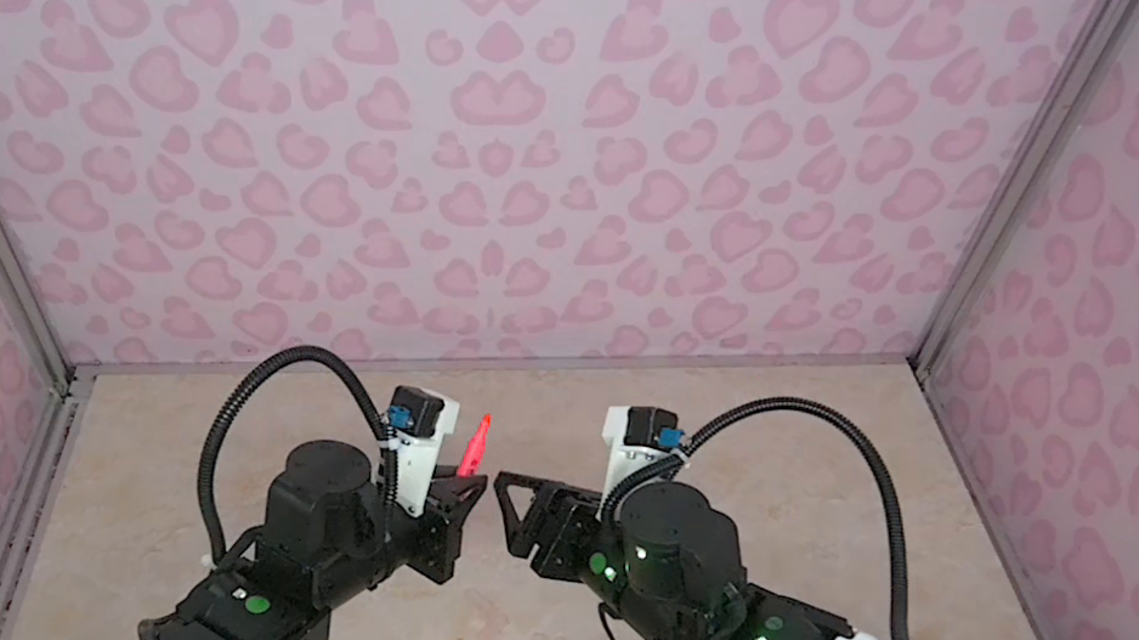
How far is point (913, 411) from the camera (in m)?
1.197
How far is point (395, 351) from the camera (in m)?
1.249
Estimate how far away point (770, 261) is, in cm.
114.9
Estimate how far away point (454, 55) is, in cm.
94.6
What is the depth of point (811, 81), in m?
0.970
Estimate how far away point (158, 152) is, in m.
1.025
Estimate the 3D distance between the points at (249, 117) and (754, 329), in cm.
70.5
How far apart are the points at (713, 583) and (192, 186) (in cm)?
77.7
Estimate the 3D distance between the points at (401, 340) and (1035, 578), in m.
0.830
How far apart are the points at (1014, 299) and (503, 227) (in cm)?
62.0
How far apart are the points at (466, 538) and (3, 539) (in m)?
0.571
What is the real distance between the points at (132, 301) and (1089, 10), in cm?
111.4
